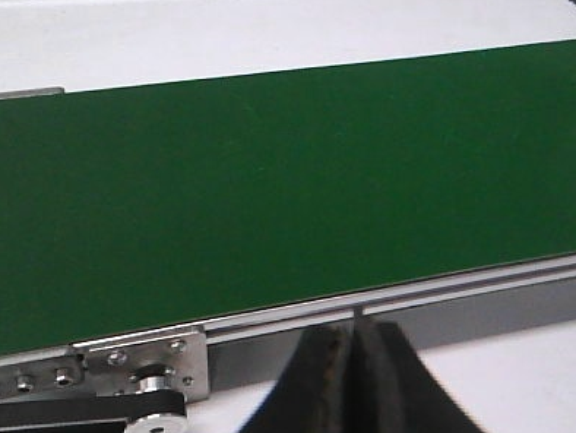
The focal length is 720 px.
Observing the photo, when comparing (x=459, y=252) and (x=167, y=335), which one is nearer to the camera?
(x=167, y=335)

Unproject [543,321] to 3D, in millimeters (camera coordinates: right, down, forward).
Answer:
(141, 58, 388)

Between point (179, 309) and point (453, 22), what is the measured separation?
348 millimetres

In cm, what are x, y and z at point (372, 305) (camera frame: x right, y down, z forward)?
(3.9, 4.1, 32.7)

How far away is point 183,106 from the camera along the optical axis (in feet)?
1.274

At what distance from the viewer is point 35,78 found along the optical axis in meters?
0.494

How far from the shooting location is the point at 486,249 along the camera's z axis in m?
0.333

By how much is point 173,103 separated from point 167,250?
0.315 feet

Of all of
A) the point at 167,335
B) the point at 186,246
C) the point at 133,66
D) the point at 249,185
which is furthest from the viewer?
the point at 133,66

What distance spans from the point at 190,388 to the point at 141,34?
0.284 m

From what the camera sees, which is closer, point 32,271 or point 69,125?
point 32,271

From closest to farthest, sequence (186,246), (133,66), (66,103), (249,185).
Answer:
(186,246) → (249,185) → (66,103) → (133,66)

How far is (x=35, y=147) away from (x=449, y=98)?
0.219 metres

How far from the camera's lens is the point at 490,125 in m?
0.384

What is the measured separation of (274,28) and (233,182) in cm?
21.6

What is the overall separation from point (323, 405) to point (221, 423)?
10.80 inches

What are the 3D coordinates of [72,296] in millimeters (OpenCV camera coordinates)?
(-91, 34, 315)

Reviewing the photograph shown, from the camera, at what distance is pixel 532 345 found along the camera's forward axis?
37.9cm

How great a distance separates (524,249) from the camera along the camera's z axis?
334mm

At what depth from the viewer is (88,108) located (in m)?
0.385

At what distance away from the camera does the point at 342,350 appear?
0.112m

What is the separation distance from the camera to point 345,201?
350mm

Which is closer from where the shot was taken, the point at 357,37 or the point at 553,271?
the point at 553,271
